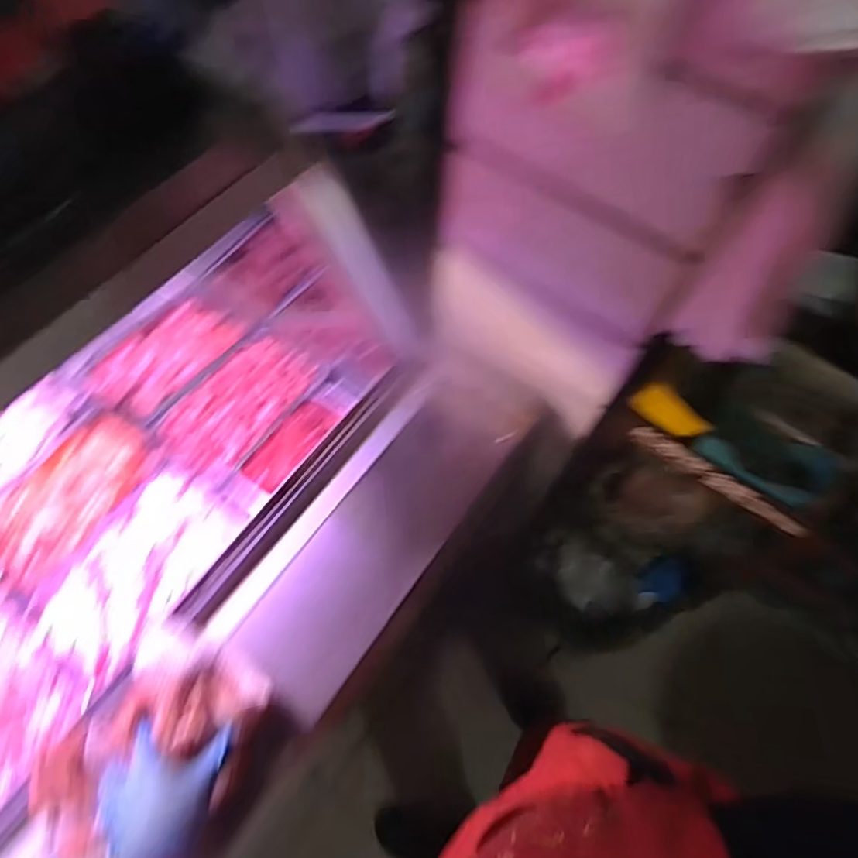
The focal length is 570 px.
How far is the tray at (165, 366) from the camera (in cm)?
118.1
